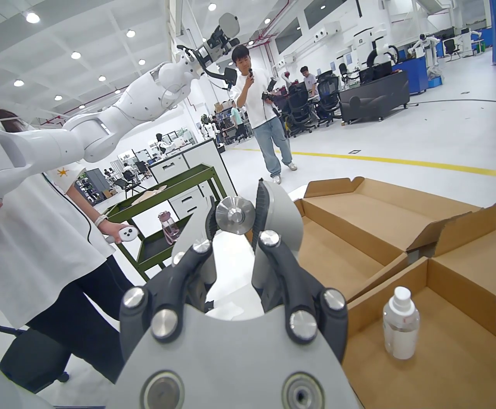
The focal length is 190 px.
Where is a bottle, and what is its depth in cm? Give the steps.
Position in the image: (401, 329)
Edges: (383, 323), (419, 323)
Size in pixels = 419 - 383 = 36 px
Actual size: about 3.9 cm
Depth = focal length * actual size / size in pixels = 190 * 3.9 / 36 = 20.6 cm
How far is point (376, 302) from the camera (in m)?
0.270
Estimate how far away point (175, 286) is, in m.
0.070
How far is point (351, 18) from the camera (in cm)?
417.9
